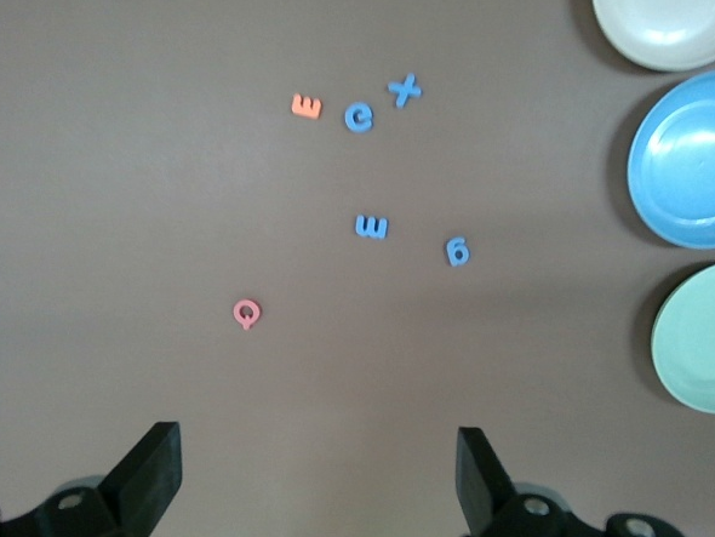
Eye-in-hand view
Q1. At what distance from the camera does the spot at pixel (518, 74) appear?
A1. Roughly 54.8 centimetres.

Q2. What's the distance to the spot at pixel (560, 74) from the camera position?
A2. Roughly 54.8 centimetres.

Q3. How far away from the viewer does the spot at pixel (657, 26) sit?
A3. Roughly 53.6 centimetres.

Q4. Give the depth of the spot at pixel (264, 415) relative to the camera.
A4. Roughly 62.6 centimetres.

